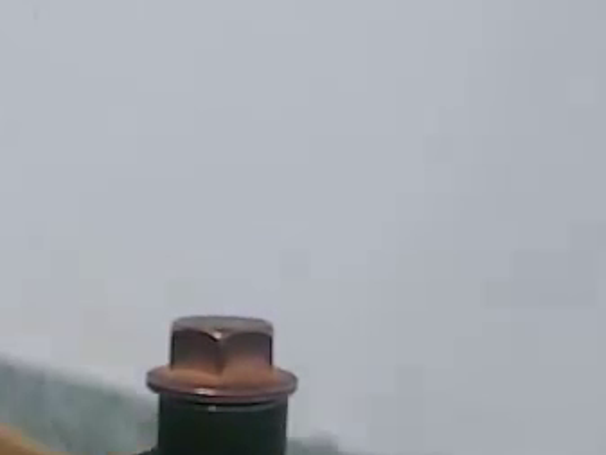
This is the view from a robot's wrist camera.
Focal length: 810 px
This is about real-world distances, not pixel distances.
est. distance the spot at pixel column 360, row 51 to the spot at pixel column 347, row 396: 15.9 centimeters
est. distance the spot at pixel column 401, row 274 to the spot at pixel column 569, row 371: 8.8 centimeters
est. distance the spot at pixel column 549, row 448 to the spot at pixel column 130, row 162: 23.6 centimeters
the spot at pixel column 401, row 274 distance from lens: 36.5 centimeters
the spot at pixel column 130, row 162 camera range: 36.8 centimeters
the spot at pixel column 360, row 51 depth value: 34.3 centimeters
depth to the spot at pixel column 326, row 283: 37.2 centimeters
